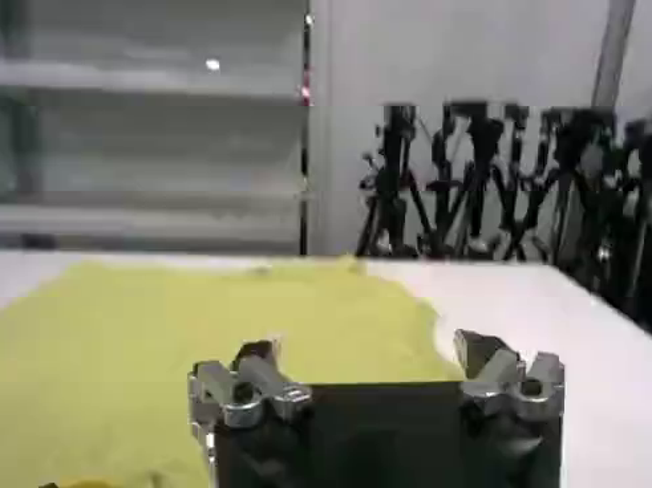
Distance of the point at (222, 66) from camera < 3 m?
(a) Yes (b) No
Answer:
(a) Yes
does the point at (465, 86) sit further than 0.97 m away from the lens
(a) Yes (b) No
Answer:
(a) Yes
Give me the range from the camera to the point at (67, 192).
(a) 2.87 m (b) 0.79 m (c) 5.45 m (d) 1.51 m
Answer:
(d) 1.51 m
Give the 3D distance separating the point at (296, 159) and the point at (332, 62).
(a) 0.18 m (b) 0.37 m
Answer:
(b) 0.37 m
